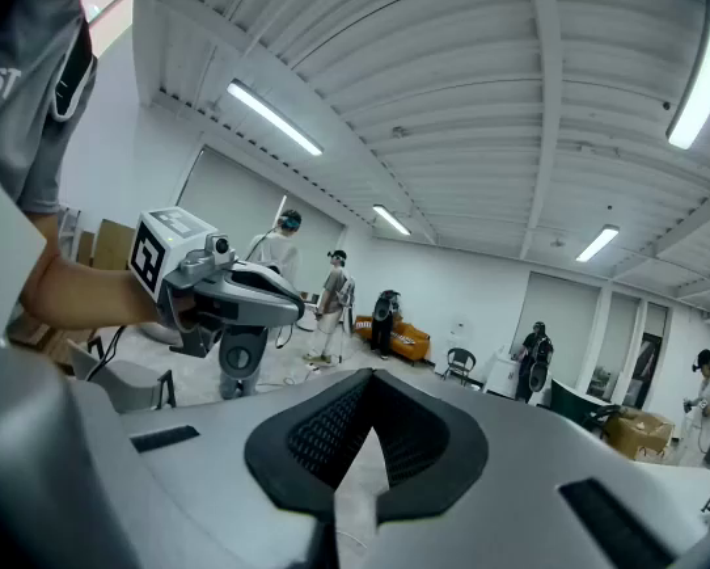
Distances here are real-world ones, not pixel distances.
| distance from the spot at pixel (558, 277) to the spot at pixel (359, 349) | 4.24 meters |
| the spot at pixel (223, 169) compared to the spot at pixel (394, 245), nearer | the spot at pixel (223, 169) |
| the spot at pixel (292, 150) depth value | 2.59 meters |
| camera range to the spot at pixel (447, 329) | 3.91 meters |
